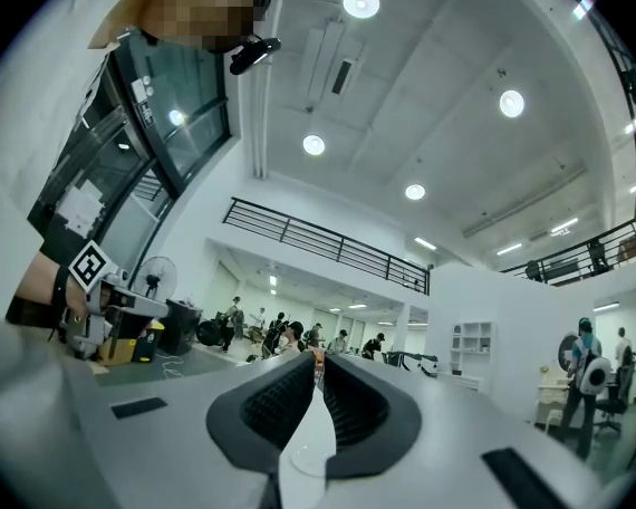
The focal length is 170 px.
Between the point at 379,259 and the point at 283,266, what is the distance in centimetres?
259.8

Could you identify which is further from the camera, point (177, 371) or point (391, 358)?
point (391, 358)

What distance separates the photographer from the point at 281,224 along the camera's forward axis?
4.161 m

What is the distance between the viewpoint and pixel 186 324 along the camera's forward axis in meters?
2.187

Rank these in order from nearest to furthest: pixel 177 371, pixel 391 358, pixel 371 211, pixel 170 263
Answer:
pixel 177 371
pixel 170 263
pixel 391 358
pixel 371 211

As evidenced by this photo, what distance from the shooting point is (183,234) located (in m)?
2.516

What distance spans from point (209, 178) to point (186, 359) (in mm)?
3223

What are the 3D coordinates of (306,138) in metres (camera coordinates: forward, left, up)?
(3.410, 0.264, 2.604)

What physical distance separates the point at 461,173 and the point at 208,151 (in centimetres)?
637.8

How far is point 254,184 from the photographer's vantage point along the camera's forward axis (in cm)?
439.7

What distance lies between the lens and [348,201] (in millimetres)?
4839

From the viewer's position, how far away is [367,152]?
4.320m

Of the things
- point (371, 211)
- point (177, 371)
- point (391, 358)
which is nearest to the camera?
point (177, 371)

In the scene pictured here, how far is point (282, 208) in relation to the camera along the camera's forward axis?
433.3 cm

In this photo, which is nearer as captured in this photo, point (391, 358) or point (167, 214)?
point (167, 214)

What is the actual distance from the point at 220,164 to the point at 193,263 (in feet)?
6.885

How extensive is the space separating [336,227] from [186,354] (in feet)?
14.518

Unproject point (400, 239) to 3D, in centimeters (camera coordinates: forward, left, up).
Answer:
(513.5, -265.4, 51.4)

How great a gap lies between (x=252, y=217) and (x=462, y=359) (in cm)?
581.7

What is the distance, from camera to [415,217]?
209.06 inches

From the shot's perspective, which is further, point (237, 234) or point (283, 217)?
point (283, 217)

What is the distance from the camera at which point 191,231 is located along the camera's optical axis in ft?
8.964

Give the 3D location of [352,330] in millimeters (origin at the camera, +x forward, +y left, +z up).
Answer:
(6894, -1509, -3369)
